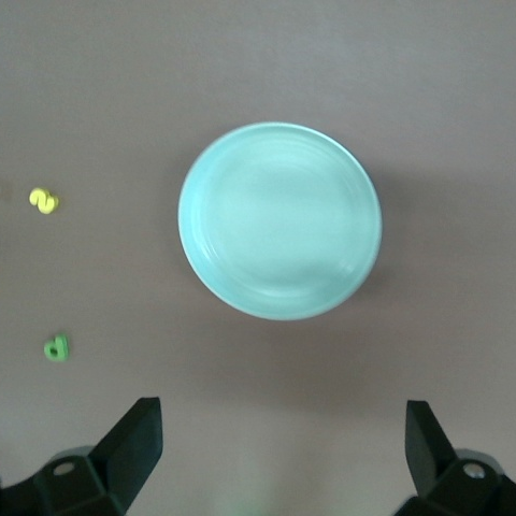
[request] the blue plate, width
[reply] 198 millimetres or so.
